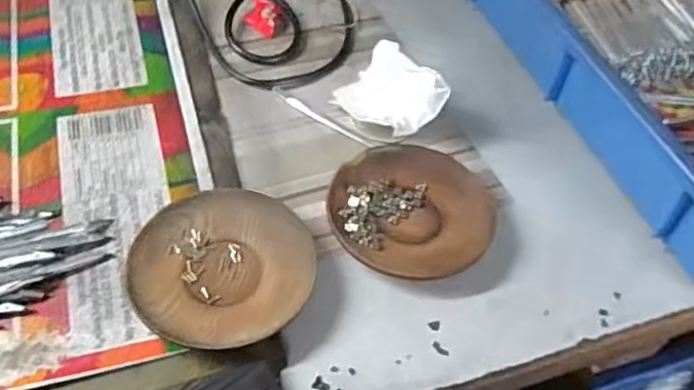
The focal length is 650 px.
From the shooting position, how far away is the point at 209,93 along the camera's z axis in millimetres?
533

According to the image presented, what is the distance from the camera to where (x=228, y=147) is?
49.9cm

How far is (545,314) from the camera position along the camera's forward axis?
0.432m

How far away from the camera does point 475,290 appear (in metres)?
0.438

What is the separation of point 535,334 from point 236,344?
0.624 feet

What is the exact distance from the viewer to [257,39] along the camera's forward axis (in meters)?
0.581

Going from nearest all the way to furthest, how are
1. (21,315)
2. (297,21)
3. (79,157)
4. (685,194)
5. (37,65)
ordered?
(21,315) < (685,194) < (79,157) < (37,65) < (297,21)

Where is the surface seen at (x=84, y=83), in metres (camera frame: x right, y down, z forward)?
(-0.211, -0.090, 0.524)

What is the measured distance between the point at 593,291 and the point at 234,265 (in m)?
0.243

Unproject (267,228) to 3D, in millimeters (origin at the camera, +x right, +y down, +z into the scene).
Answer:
(-54, 23, 442)

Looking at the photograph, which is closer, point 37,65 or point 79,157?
point 79,157

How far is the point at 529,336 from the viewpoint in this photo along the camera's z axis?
42.0cm

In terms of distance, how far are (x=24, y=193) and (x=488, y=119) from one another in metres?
0.360

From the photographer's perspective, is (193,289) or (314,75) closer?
(193,289)

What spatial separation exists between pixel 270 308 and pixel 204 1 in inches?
12.94

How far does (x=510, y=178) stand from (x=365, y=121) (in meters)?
0.121

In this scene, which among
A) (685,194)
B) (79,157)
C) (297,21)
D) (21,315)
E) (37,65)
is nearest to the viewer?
(21,315)

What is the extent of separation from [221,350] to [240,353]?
1.2 cm

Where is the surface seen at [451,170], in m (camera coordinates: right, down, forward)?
(0.078, -0.018, 0.485)

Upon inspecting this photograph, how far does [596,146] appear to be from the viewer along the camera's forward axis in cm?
51.4

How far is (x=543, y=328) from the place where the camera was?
1.392 ft

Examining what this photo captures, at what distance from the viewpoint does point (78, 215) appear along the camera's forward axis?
0.441 meters

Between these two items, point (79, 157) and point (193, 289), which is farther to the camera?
point (79, 157)
